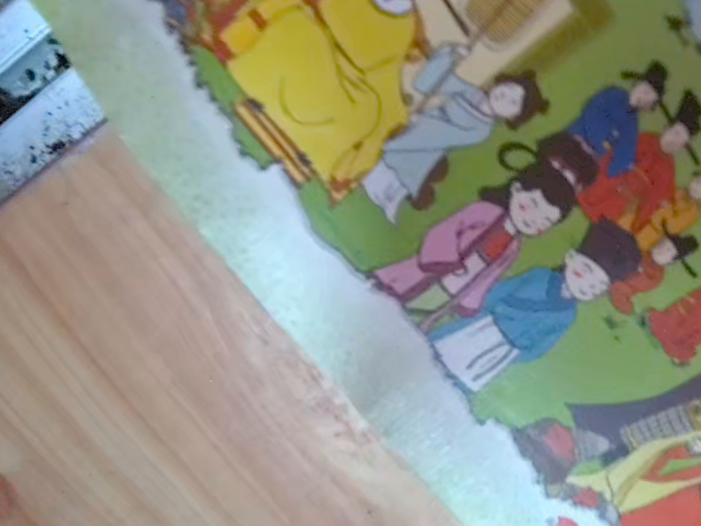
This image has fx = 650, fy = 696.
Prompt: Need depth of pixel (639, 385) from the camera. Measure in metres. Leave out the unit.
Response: 0.119

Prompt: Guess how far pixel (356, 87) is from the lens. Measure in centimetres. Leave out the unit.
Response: 11.8

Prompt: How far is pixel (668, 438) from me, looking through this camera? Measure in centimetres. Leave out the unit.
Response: 12.1

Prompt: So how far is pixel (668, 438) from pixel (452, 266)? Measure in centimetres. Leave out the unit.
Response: 5.6

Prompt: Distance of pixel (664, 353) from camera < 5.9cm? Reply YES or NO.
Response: NO.

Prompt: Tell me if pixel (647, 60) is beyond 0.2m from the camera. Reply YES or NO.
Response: NO.

